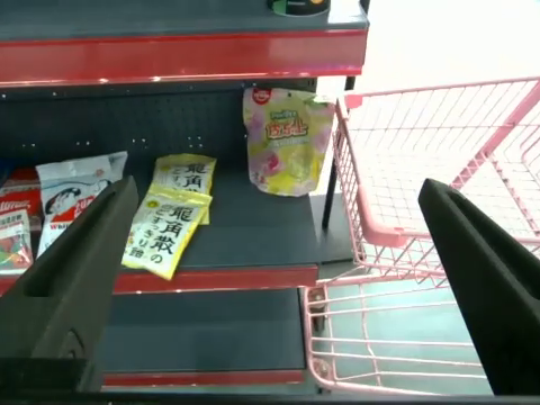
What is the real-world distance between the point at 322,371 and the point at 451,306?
0.444m

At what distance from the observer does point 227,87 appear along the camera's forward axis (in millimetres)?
719

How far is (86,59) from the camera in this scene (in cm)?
33.9

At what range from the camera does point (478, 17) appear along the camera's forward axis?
8.559ft

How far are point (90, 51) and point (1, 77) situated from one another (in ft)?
0.302

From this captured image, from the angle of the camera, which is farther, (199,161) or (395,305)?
(395,305)

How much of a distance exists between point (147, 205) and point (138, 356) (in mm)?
461

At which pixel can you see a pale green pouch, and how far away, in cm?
[284, 141], 71.2 cm

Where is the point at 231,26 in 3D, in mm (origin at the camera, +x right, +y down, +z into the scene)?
(-36, -160, 337)

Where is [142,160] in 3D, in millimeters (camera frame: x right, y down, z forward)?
(-290, -95, 827)

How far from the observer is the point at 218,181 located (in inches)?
31.27

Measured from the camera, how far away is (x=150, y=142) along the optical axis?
0.802m

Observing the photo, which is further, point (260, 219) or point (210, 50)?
point (260, 219)

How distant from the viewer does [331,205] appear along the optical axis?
139.3cm

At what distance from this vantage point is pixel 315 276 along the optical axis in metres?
0.681

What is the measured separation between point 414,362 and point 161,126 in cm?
87.4

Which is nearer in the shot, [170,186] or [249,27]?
[249,27]

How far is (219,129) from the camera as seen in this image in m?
0.788
